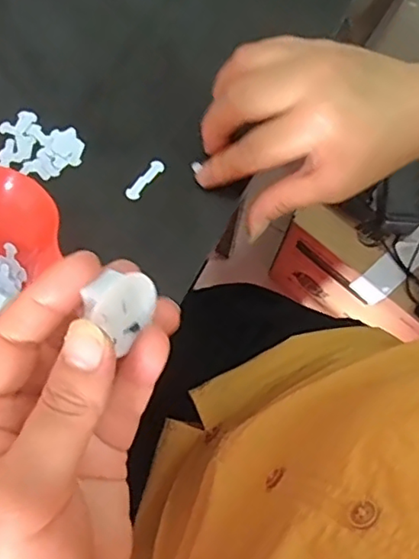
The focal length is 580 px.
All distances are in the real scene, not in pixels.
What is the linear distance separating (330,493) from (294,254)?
0.724 m

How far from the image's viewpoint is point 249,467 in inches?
12.88

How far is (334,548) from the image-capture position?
23.2 cm

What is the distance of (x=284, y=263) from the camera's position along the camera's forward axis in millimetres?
1040

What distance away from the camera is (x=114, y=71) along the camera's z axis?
1.321ft

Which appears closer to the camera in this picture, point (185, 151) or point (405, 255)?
point (185, 151)

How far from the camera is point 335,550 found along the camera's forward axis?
0.758ft

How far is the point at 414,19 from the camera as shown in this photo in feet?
4.454

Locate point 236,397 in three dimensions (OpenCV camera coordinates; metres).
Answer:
(0.020, 0.086, 0.421)

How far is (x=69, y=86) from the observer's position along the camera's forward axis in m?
0.395

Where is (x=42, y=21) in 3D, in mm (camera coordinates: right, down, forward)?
(-116, -179, 408)

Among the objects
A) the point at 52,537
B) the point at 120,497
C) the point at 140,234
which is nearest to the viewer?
the point at 52,537

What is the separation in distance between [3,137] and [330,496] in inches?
11.78

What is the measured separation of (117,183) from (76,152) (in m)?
0.035

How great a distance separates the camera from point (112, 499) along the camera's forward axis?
0.228 m

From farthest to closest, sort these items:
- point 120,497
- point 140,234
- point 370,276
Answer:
point 370,276 → point 140,234 → point 120,497

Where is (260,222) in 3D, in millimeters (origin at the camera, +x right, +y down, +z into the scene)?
(32, -35, 371)

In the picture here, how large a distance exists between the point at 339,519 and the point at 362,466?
0.026 m

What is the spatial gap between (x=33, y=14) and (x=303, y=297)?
770 millimetres

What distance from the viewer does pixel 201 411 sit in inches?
16.51

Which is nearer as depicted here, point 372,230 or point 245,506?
point 245,506

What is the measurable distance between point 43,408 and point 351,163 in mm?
232

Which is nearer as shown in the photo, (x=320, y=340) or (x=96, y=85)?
(x=96, y=85)
